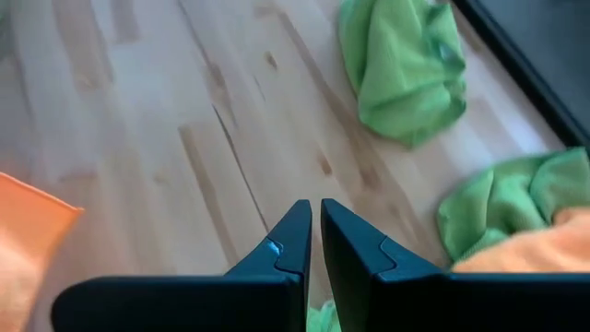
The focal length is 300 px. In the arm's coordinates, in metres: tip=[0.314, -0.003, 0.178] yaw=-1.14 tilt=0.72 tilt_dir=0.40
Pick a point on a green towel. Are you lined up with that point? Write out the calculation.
Green towel: at (404, 64)
Spot straight below the gripper: (298, 254)
Gap right in the picture: about 0.109 m
Gap up in the picture: about 0.189 m
Picture right, in the arm's axes = (cos(yaw), sin(yaw)) = (cos(-1.14), sin(-1.14)) = (0.418, -0.909)
Picture up, in the arm's axes = (-sin(yaw), cos(yaw)) = (0.909, 0.418)
Move = gap right * picture right + gap up * picture up = 0.109 * (0.418, -0.909) + 0.189 * (0.909, 0.418) = (0.217, -0.020) m
Goal = tip + move = (0.314, -0.003) + (0.217, -0.020) = (0.531, -0.023) m
Distance to move = sqrt(0.217^2 + (-0.020)^2) = 0.218 m
Lined up (within 0.02 m)? 0.218 >= 0.02, so no
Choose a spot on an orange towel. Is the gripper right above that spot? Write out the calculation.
Orange towel: at (551, 249)
Spot straight below the gripper: (298, 254)
Gap right in the picture: about 0.206 m
Gap up in the picture: about 0.001 m
Picture right, in the arm's axes = (cos(yaw), sin(yaw)) = (cos(-1.14), sin(-1.14)) = (0.418, -0.909)
Picture up, in the arm's axes = (-sin(yaw), cos(yaw)) = (0.909, 0.418)
Move = gap right * picture right + gap up * picture up = 0.206 * (0.418, -0.909) + 0.001 * (0.909, 0.418) = (0.087, -0.187) m
Goal = tip + move = (0.314, -0.003) + (0.087, -0.187) = (0.401, -0.190) m
Distance to move = sqrt(0.087^2 + (-0.187)^2) = 0.206 m
Lined up (within 0.02 m)? 0.206 >= 0.02, so no
